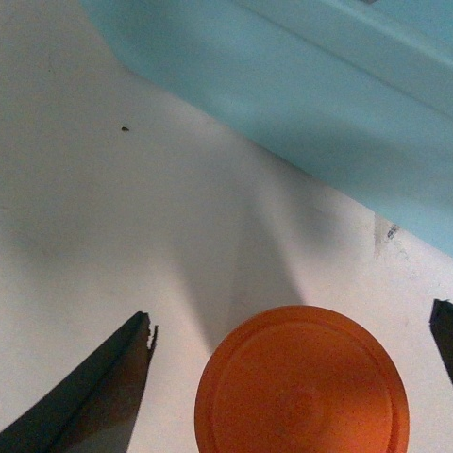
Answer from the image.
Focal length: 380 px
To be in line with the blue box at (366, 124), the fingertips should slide 3 centimeters right.
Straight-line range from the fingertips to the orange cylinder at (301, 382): 2 centimeters.
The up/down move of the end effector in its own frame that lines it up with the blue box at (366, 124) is 4 centimeters up.
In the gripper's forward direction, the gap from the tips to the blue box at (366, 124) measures 4 centimeters.
